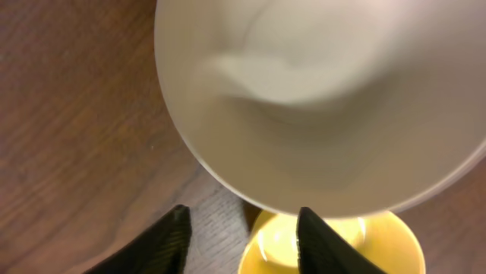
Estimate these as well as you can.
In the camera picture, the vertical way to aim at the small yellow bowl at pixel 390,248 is down.
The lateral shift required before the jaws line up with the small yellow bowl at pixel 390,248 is 114 mm right.
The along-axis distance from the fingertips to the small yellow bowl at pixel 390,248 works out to 63 mm.
